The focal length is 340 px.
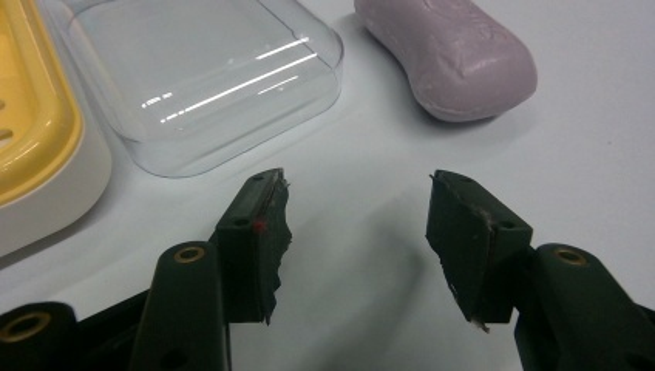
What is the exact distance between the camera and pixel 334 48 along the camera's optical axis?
0.551 ft

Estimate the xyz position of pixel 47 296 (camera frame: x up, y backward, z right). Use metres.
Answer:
(-0.034, -0.102, -0.086)

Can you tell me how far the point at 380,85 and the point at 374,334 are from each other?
10.7 cm

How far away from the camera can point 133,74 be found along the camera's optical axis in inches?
5.94

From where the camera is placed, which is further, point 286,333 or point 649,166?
point 649,166

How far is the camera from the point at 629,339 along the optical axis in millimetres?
46

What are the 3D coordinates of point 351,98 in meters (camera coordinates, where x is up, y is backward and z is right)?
(0.039, -0.151, 0.011)

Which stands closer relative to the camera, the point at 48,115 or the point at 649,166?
the point at 48,115

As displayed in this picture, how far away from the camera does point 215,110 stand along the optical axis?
0.142 meters

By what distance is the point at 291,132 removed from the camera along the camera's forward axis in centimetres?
13.9

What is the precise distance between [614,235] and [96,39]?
239 millimetres

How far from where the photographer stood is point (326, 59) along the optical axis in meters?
0.163

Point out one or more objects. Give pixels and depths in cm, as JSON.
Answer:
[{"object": "lid", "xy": [204, 73], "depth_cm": 15.4}, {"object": "dish", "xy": [36, 122], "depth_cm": 9.0}, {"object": "soap bar", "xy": [451, 59], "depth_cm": 12.1}]

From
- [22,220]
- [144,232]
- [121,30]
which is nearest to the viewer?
[22,220]

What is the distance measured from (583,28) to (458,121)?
0.127 metres

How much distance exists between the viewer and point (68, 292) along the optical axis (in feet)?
0.337

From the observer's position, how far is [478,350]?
9.9 cm

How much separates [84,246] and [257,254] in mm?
77
